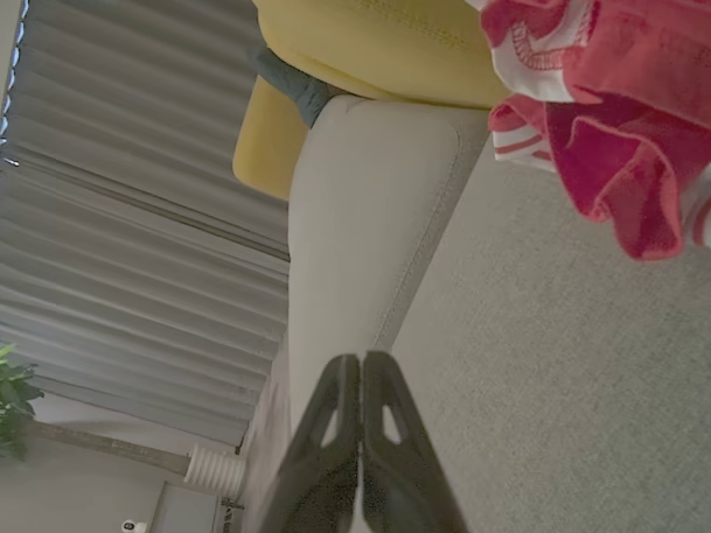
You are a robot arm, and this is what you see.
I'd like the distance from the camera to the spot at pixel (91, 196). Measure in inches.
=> 147.2 inches.
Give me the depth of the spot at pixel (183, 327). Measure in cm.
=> 403.8 centimeters.
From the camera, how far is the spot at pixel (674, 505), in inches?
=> 6.3 inches.
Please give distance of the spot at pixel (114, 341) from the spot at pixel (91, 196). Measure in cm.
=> 100.8 centimeters.
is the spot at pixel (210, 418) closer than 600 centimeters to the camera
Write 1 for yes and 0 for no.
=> 1
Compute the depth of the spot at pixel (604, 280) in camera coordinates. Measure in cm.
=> 22.1 centimeters.
